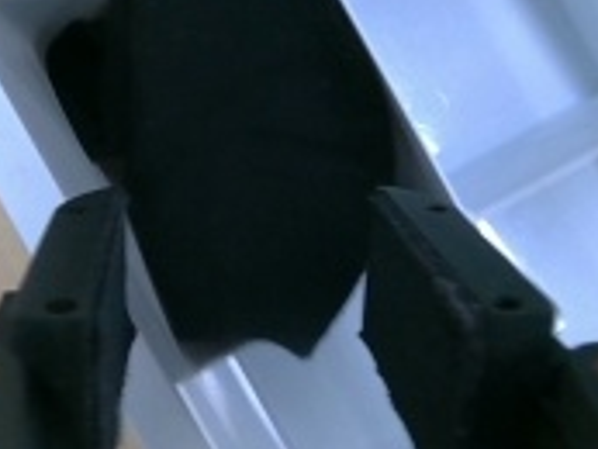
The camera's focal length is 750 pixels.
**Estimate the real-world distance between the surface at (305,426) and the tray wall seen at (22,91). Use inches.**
About 4.8 inches, straight-line.

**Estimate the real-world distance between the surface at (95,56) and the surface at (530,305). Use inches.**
About 4.3 inches, straight-line.

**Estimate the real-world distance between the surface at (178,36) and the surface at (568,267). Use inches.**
About 4.8 inches, straight-line.

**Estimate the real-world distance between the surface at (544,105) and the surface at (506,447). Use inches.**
About 5.4 inches, straight-line.

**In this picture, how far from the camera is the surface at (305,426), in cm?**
It's about 20.5 centimeters away.

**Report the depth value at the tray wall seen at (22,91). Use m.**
The tray wall seen at (22,91) sits about 0.122 meters away.

